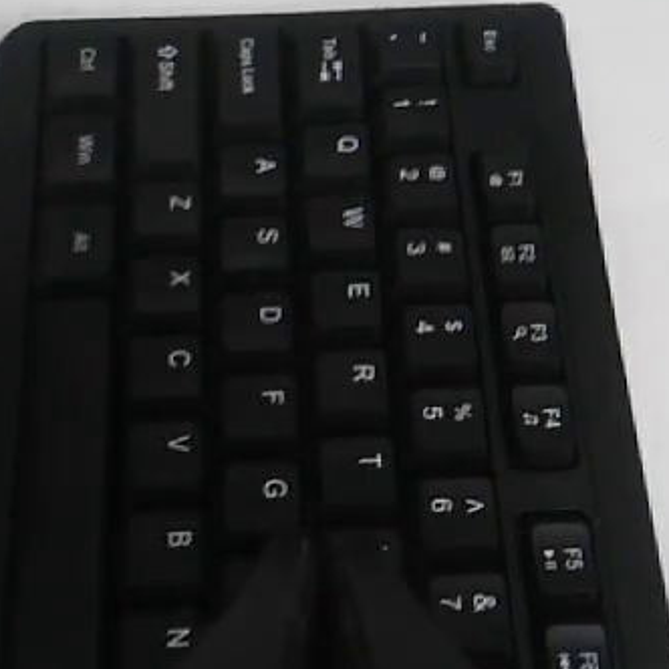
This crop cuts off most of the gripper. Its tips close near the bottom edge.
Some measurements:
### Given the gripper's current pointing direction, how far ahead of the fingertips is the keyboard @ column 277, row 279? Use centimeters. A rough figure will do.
11 cm

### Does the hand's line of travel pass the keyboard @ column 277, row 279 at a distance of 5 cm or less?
Yes

